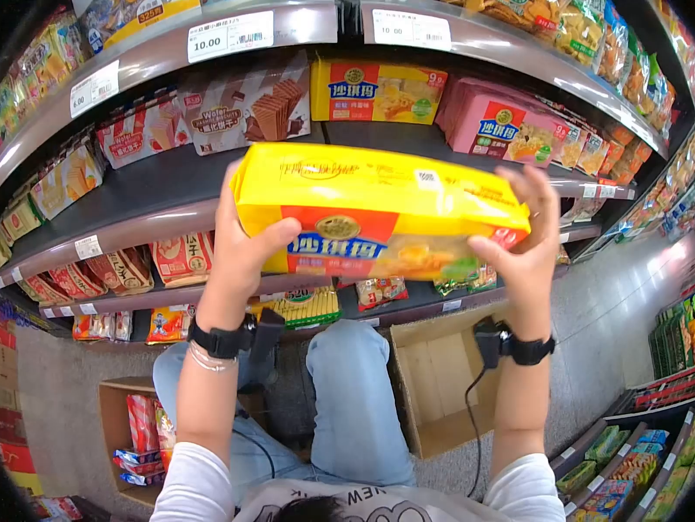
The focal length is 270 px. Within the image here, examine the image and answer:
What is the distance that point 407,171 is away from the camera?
189mm

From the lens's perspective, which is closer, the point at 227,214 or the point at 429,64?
the point at 227,214

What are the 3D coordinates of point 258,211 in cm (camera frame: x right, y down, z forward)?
(-6.1, -3.4, 17.6)

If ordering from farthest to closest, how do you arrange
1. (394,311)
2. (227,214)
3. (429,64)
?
(394,311), (429,64), (227,214)

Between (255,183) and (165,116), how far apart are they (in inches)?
15.23

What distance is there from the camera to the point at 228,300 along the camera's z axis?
8.72 inches

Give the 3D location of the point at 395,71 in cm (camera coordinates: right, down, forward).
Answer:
(8.1, -32.6, 37.4)

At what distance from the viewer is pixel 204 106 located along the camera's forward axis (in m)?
0.317

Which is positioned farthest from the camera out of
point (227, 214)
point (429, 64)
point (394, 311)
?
point (394, 311)

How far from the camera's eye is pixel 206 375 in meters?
0.240

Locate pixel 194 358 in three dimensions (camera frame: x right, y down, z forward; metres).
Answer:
(-0.164, 0.104, 0.239)

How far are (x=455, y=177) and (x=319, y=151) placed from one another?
107 mm

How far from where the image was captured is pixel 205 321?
0.231 metres

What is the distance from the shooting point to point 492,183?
0.668 feet

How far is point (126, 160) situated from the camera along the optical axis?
38.8 centimetres

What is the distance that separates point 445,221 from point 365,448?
0.431 m

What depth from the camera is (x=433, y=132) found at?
47.5 centimetres

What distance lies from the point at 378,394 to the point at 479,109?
526 mm

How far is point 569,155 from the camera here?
0.443 meters

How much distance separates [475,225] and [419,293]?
30.75 inches

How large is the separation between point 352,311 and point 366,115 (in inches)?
24.67
